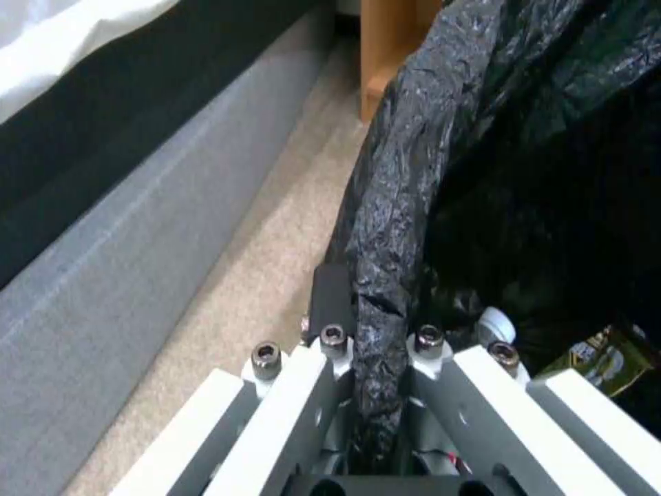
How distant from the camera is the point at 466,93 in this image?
0.406 feet

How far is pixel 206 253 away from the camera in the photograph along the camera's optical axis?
54.3 centimetres

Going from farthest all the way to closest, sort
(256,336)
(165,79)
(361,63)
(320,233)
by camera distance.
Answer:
(361,63) > (320,233) > (256,336) > (165,79)

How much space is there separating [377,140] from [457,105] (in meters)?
0.03

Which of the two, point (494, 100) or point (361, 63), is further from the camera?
point (361, 63)

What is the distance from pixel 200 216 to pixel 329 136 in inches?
13.62

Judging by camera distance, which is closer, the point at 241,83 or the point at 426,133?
the point at 426,133

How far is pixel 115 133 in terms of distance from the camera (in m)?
0.38

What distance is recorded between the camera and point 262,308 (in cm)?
52.6

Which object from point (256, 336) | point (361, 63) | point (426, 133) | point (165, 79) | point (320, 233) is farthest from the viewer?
point (361, 63)

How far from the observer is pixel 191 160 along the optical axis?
47.6cm

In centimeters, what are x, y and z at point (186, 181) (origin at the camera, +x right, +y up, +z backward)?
(-20.7, 7.4, -47.4)

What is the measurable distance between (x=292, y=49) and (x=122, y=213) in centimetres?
44.8

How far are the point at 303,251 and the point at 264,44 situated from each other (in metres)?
0.27

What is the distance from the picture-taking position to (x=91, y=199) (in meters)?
0.38

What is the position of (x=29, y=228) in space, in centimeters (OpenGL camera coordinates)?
(-30.1, 1.7, -33.0)

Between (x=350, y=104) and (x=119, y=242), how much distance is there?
0.58 metres

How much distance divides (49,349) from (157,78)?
25.6 centimetres

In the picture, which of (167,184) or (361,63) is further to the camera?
(361,63)

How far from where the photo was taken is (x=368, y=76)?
0.73 m

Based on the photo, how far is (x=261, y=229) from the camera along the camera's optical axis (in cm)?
61.7

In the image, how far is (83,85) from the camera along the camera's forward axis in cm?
33.0

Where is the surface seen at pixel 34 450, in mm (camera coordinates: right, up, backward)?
(-324, -163, -362)
